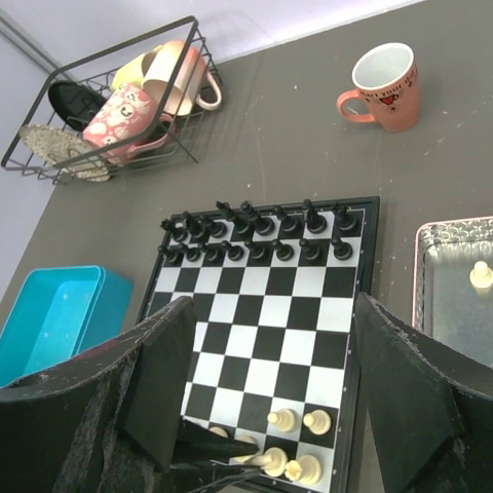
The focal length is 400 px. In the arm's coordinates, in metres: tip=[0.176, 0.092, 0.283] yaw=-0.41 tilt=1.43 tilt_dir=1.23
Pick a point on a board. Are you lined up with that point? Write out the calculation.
Board: pixel (275, 344)
Going straight down, the gripper lands at: (415, 413)
Gap right in the picture ≈ -0.131 m
Gap up in the picture ≈ 0.077 m
Picture right, in the arm's axes = (cos(yaw), sin(yaw)) = (cos(-0.41), sin(-0.41)) = (0.917, -0.399)
Picture up, in the arm's axes = (-sin(yaw), cos(yaw)) = (0.399, 0.917)
Move = gap right · picture right + gap up · picture up = -0.131 · (0.917, -0.399) + 0.077 · (0.399, 0.917) = (-0.089, 0.123) m
Goal = tip + move = (0.176, 0.092) + (-0.089, 0.123) = (0.087, 0.215) m
Length of the move = √((-0.089)² + 0.123²) = 0.152 m
Lined up (within 0.02 m)? 0.152 ≥ 0.02, so no
